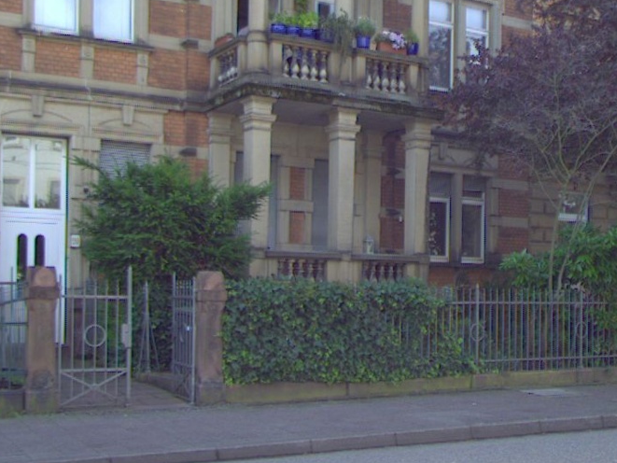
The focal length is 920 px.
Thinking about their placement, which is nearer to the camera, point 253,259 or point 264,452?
point 264,452

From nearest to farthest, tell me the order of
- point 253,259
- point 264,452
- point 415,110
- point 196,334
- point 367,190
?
point 264,452 → point 196,334 → point 253,259 → point 415,110 → point 367,190

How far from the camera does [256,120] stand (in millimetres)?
16061

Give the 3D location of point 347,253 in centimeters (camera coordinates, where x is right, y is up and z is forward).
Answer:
(73, -40, 1689)

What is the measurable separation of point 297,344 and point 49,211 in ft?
22.7

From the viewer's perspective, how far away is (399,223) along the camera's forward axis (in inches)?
703

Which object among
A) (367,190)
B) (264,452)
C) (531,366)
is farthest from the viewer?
(367,190)

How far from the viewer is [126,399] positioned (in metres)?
10.7

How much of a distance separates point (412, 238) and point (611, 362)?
15.1 ft

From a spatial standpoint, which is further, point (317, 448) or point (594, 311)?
point (594, 311)

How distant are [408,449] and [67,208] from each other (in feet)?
32.4

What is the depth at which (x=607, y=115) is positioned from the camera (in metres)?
13.7

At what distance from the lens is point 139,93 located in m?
17.2

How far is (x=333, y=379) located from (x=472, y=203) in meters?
10.5

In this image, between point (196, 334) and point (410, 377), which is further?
point (410, 377)

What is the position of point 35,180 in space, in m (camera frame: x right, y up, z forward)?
(-5.59, 0.97, 19.10)

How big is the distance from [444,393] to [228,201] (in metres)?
4.46

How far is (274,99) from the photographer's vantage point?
16.8 meters

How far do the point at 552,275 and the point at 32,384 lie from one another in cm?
804

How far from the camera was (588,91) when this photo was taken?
13814mm

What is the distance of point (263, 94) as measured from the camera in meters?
16.1

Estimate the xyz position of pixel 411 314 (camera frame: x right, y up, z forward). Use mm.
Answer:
(1444, -1116, 12756)

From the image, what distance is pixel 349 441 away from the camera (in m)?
9.05
